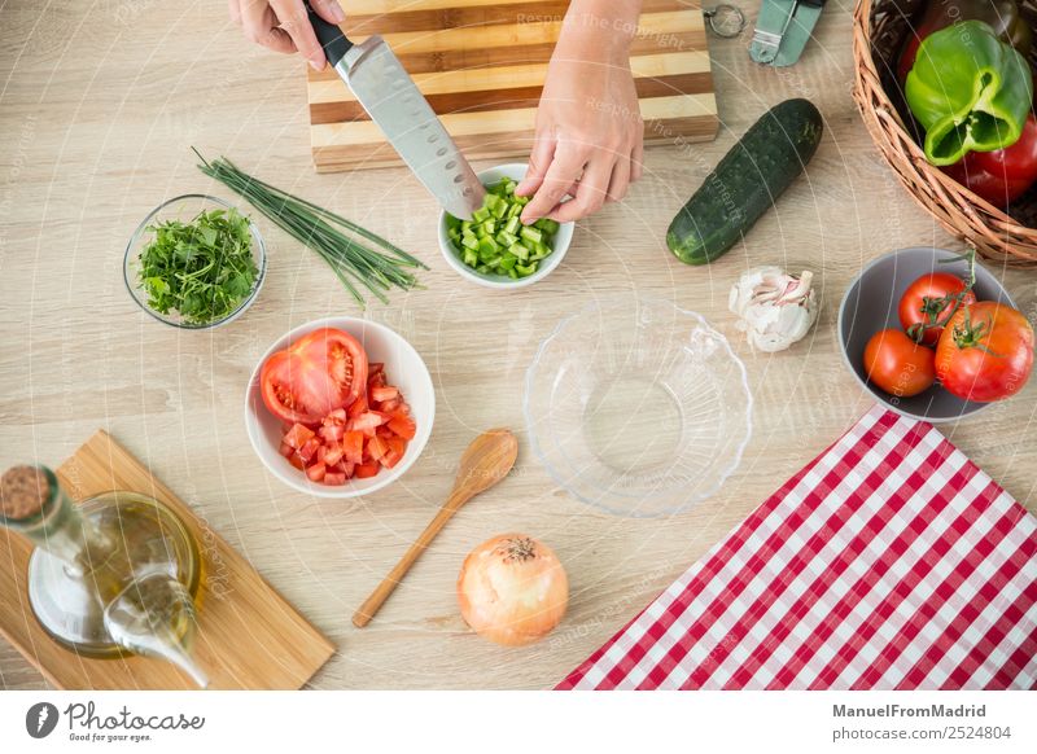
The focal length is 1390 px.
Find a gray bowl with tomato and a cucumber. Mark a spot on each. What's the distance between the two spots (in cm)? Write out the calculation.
Gray bowl with tomato: pixel (884, 315), depth ~ 108.1 cm
Cucumber: pixel (745, 182), depth ~ 107.4 cm
Difference across the image ~ 15.0 cm
Depth difference = 108.1 - 107.4 = 0.7 cm
Total distance = sqrt(difference across the image**2 + depth difference**2) = sqrt(15.0**2 + 0.7**2) = 15.0 cm
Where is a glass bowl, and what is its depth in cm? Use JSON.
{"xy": [637, 407], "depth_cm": 110.2}
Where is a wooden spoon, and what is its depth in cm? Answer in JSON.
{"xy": [467, 486], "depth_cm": 105.7}
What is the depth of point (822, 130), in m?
1.112
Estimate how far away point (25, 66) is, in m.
1.139
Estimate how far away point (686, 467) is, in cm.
108.4
